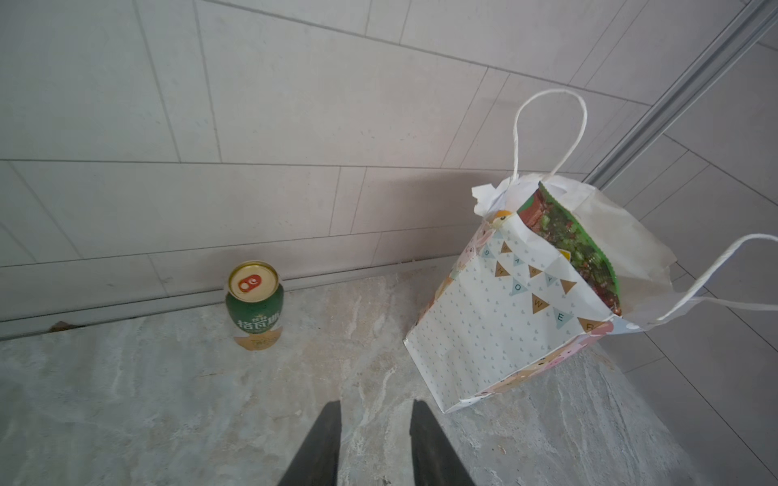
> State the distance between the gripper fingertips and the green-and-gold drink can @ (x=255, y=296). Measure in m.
0.251 metres.
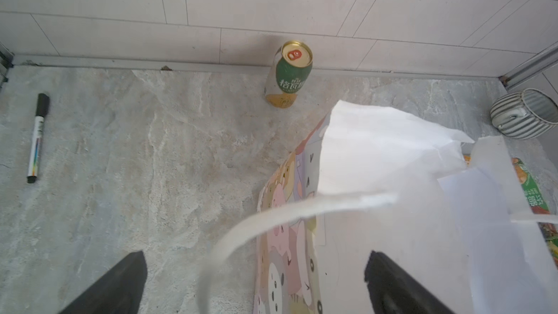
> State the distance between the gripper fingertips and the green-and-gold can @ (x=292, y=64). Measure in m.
0.322 metres.
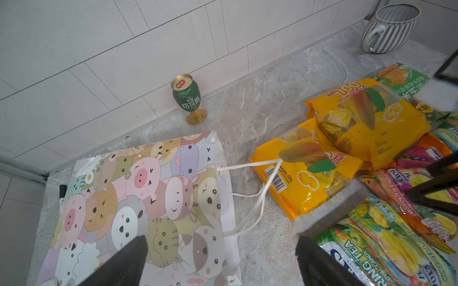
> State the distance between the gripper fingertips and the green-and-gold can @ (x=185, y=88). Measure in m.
0.333 metres.
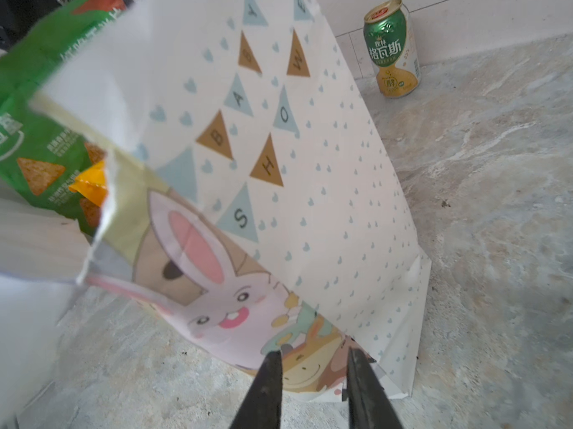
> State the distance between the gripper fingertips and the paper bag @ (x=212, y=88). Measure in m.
0.089 metres.
